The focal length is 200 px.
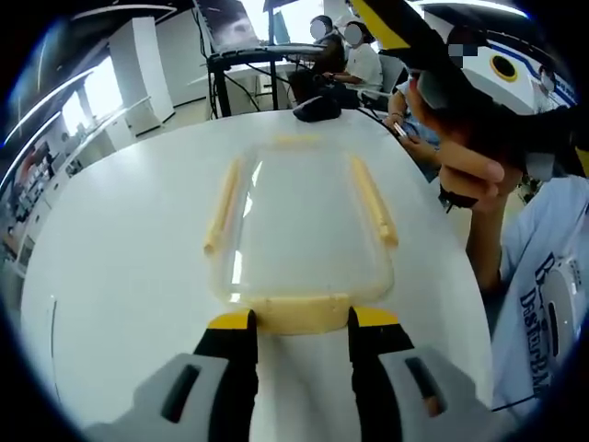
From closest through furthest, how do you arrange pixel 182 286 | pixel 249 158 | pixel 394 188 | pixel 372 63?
pixel 182 286 < pixel 394 188 < pixel 249 158 < pixel 372 63

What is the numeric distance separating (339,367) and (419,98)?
0.179 m

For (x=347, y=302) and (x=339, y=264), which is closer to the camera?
(x=347, y=302)

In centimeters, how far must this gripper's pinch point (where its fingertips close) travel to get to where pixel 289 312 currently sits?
1.6

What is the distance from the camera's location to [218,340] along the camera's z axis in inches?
2.83

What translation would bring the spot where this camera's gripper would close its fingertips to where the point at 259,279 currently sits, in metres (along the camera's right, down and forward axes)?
(-0.027, -0.006, 0.015)

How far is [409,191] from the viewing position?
19.4 centimetres

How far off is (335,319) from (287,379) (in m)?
0.053

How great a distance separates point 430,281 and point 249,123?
0.360m

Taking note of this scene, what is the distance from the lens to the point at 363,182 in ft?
0.640

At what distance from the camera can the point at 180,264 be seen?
0.147 m

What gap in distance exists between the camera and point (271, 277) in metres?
0.140

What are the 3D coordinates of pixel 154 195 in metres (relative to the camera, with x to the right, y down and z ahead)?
(-0.198, -0.034, 0.210)

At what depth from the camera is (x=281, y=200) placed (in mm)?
189

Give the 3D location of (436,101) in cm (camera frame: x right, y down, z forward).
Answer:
(8.5, -7.3, 8.0)

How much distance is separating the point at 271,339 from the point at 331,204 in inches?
5.07

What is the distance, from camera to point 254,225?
0.562 ft

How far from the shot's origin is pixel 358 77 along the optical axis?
120.8 cm

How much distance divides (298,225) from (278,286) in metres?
0.058

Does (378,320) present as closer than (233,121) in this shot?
Yes

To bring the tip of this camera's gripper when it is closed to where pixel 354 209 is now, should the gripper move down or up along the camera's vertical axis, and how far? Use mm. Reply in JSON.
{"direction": "up", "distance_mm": 61}

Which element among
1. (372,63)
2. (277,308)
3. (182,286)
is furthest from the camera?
(372,63)

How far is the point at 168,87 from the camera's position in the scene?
2.676 m

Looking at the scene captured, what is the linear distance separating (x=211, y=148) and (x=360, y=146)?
0.227m

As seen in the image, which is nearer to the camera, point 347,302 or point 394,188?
point 347,302

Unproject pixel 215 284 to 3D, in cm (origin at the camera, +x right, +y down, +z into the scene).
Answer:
(-6.5, 5.0, 13.7)

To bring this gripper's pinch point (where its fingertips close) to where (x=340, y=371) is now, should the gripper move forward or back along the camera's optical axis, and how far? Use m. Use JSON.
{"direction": "back", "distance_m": 0.029}
